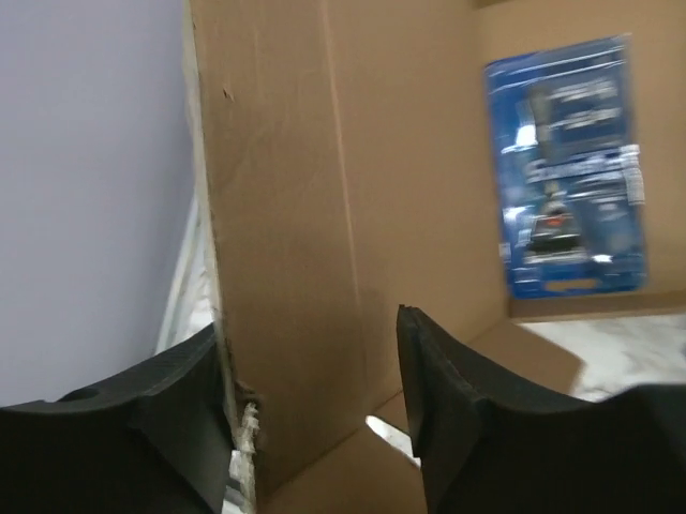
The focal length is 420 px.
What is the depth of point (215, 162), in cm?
10.8
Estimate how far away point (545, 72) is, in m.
0.337
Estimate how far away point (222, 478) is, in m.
0.105
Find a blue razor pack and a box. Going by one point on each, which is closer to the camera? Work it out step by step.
Blue razor pack: at (565, 149), depth ~ 33.7 cm
Box: at (348, 184), depth ~ 16.4 cm
Compare the depths: 16.4 < 33.7
Answer: box
